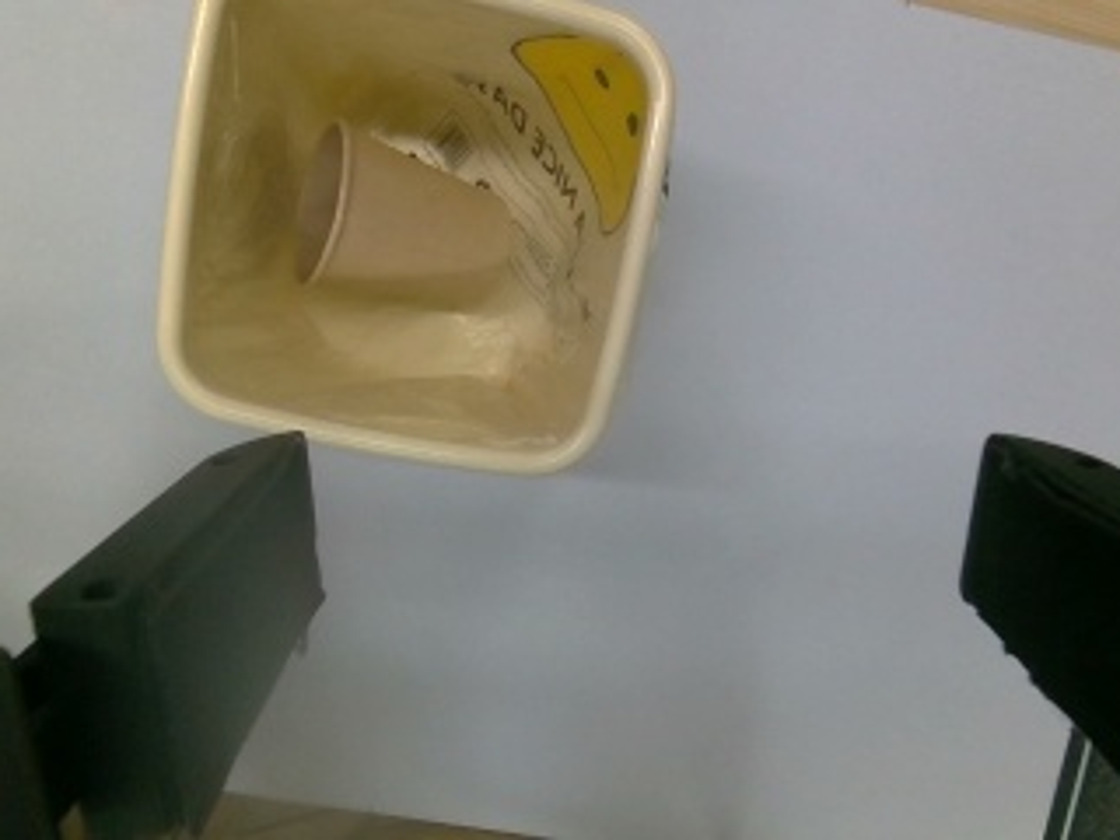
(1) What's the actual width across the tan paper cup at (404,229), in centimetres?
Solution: 6.0cm
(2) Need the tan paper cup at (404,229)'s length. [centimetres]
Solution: 10.0cm
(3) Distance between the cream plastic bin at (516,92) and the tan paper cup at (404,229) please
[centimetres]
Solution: 7.9cm
